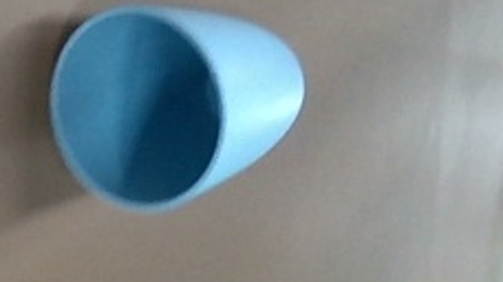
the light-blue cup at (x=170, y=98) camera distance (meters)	0.36
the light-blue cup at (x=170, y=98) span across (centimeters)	7
